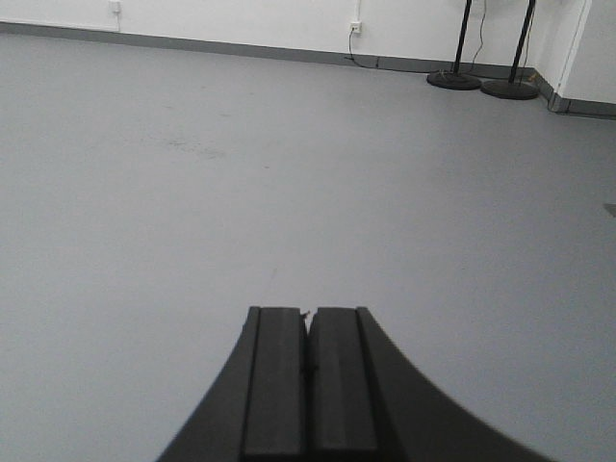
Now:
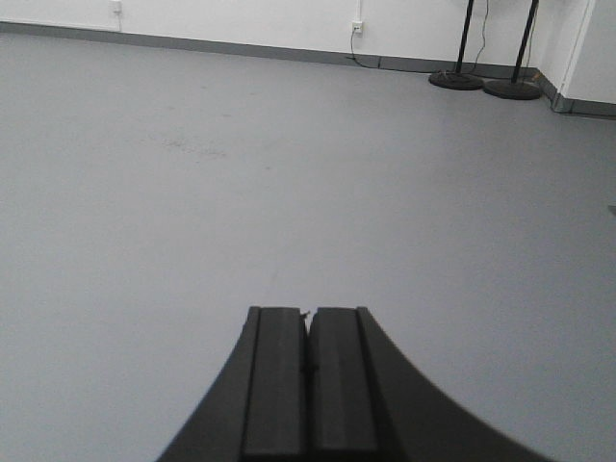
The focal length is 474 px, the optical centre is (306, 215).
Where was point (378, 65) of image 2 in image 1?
[376, 66]
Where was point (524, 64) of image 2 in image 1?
[521, 65]
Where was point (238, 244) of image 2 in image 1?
[237, 243]
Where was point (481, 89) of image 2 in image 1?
[479, 89]
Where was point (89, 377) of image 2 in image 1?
[89, 374]
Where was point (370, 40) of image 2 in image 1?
[368, 41]
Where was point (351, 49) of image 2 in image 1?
[350, 49]
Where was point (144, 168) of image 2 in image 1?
[144, 168]
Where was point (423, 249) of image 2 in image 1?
[420, 248]
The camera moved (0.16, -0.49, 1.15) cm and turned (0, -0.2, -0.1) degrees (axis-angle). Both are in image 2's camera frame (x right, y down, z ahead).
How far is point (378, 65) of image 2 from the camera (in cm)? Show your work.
Same point in image 1: (376, 66)
Lens distortion: small
Corrected for the turn = (376, 66) rotated by (0, 0.2, 0.1) degrees = (378, 66)
Parallax in y = 66 - 65 = 1 px, too small to triangulate
Estimated depth ≈ 385.3 cm
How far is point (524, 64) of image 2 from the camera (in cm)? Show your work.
Same point in image 1: (521, 65)
Lens distortion: small
Corrected for the turn = (521, 65) rotated by (0, 0.2, 0.1) degrees = (523, 65)
Parallax in x = 523 - 524 = -1 px, too small to triangulate
Estimated depth ≈ 365.0 cm
